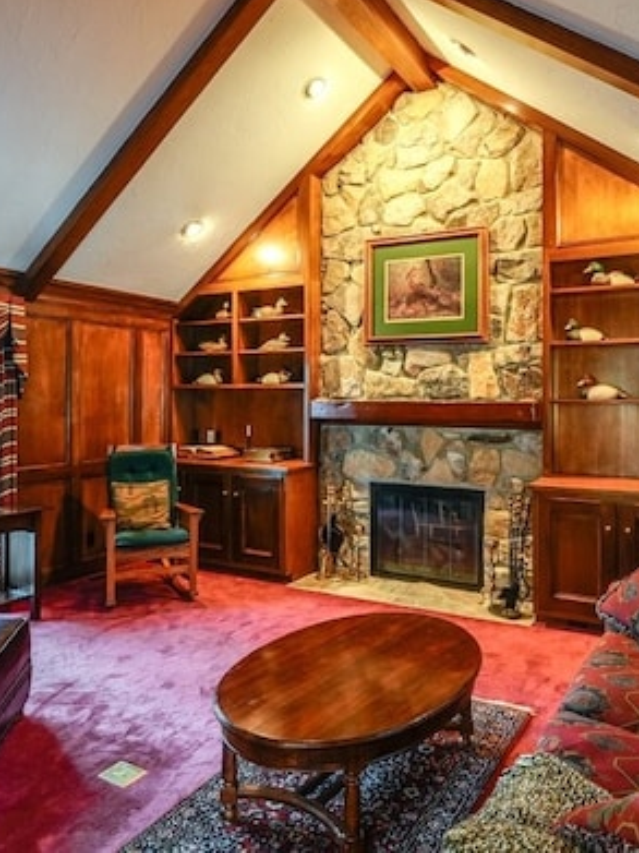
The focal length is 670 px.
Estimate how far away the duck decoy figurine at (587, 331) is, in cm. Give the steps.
Endpoints: (565, 324), (603, 340)
True size ≈ 27.7 cm
Apparent size = √((603 - 565)² + (340 - 324)²) = 41 px
Depth = focal length · true size / apparent size = 670 · 27.7 / 41 = 452.7 cm
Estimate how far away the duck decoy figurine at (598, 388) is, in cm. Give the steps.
Endpoints: (577, 380), (624, 398)
True size ≈ 33.0 cm
Apparent size = √((624 - 577)² + (398 - 380)²) = 50 px
Depth = focal length · true size / apparent size = 670 · 33.0 / 50 = 442.2 cm
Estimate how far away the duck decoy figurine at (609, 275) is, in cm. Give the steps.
Endpoints: (583, 274), (636, 278)
True size ≈ 34.7 cm
Apparent size = √((636 - 583)² + (278 - 274)²) = 53 px
Depth = focal length · true size / apparent size = 670 · 34.7 / 53 = 438.7 cm
